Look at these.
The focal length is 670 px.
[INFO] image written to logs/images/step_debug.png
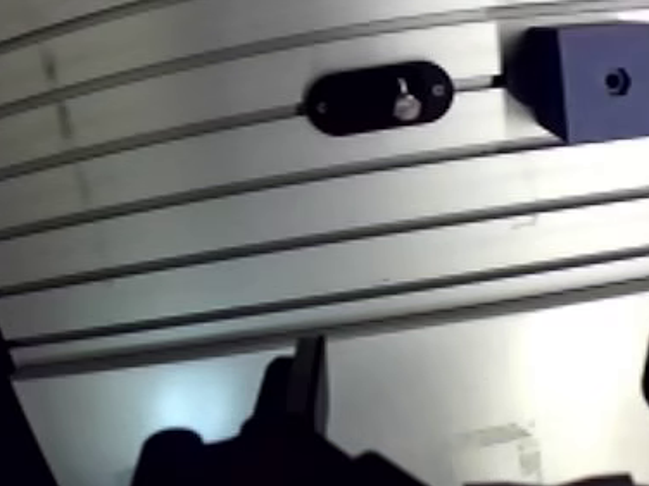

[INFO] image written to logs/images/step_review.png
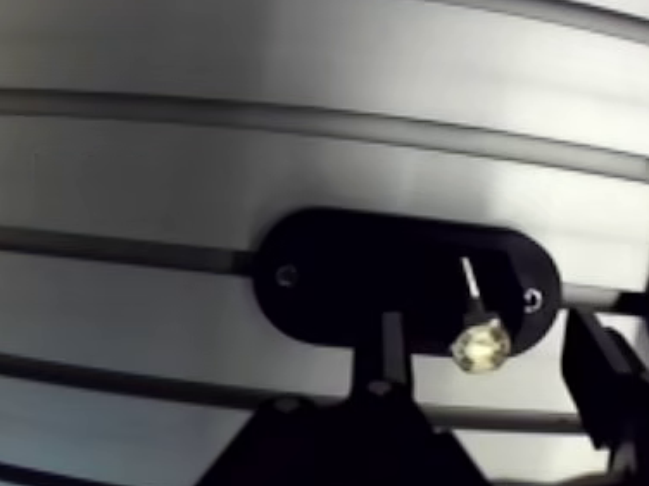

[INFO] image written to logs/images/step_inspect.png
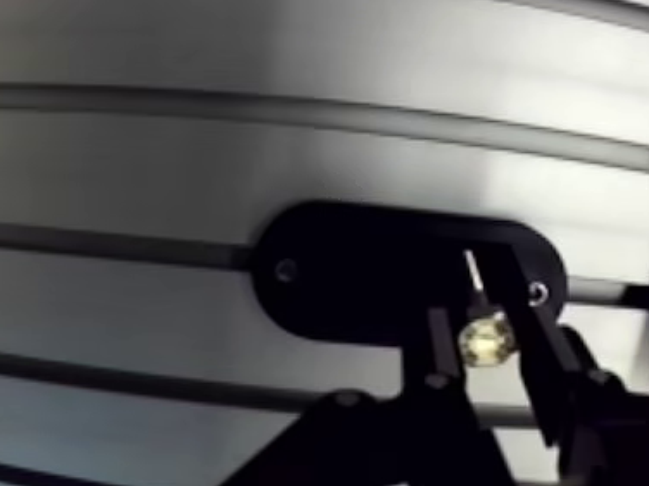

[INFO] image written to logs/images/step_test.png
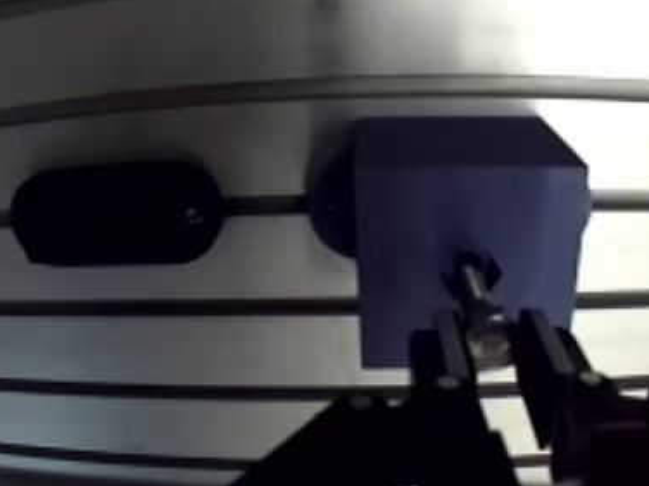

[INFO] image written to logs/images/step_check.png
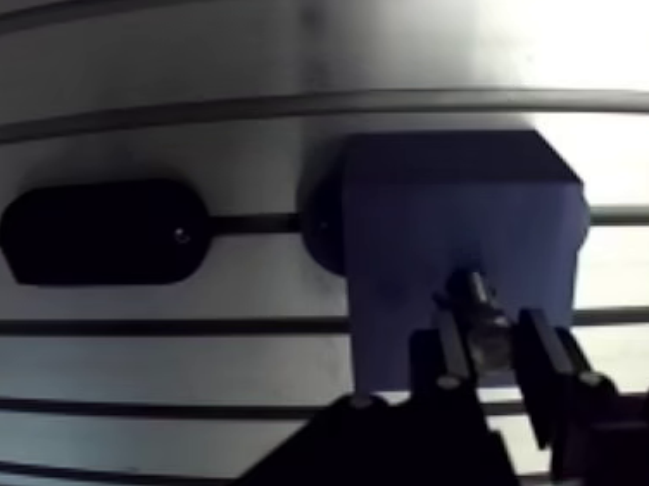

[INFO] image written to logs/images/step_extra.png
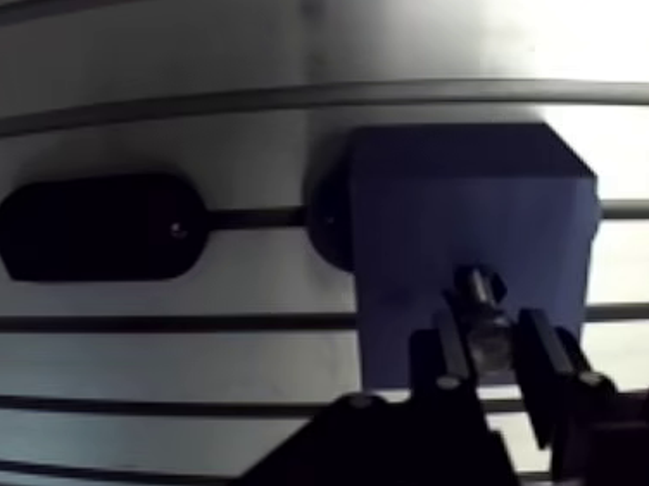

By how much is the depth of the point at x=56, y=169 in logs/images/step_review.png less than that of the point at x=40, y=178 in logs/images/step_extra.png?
2.3 inches.
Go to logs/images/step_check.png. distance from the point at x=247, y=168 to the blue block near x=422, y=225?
Around 3.8 inches.
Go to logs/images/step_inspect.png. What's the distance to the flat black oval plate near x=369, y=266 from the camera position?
Around 8.2 inches.
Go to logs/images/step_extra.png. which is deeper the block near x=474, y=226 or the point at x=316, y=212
The point at x=316, y=212.
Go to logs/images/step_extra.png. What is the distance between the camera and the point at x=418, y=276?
Around 7.9 inches.
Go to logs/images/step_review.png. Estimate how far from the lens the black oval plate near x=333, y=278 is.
Around 8.4 inches.
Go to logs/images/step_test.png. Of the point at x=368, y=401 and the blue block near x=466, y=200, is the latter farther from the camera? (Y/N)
Y.
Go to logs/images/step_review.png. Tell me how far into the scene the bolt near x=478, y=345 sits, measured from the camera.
Around 6.8 inches.
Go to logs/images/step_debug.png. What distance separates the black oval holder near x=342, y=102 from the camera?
Around 17.9 inches.
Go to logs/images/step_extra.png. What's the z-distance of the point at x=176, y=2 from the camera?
Around 9.5 inches.
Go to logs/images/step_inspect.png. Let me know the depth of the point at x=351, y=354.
Around 8.9 inches.
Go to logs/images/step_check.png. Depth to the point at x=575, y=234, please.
Around 7.8 inches.
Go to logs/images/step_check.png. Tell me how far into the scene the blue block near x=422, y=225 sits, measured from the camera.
Around 7.9 inches.
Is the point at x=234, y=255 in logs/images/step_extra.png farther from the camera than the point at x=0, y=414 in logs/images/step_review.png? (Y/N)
Y.
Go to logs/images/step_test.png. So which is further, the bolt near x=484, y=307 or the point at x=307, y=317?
The point at x=307, y=317.
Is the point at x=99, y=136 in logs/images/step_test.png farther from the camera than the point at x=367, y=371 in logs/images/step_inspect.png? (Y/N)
Y.
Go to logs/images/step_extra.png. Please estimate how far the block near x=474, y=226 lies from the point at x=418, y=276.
Around 0.9 inches.
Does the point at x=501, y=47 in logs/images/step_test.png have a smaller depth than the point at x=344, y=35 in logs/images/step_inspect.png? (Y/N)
N.
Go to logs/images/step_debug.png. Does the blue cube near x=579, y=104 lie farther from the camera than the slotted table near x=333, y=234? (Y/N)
N.
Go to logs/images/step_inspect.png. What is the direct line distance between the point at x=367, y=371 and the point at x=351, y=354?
Around 0.3 inches.
